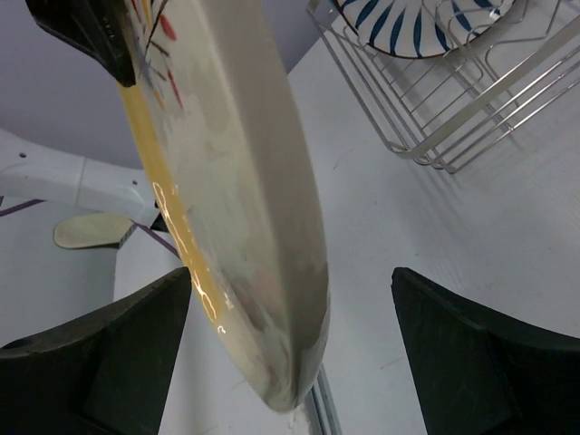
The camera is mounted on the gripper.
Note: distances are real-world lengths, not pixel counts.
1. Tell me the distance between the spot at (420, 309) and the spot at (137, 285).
89.5 centimeters
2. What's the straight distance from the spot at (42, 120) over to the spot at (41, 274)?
115.8 centimeters
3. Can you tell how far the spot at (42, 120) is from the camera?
63.7 centimeters
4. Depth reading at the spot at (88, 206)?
43.4 centimeters
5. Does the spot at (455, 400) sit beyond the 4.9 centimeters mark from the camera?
yes
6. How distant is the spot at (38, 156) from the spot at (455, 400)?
46.7 centimeters
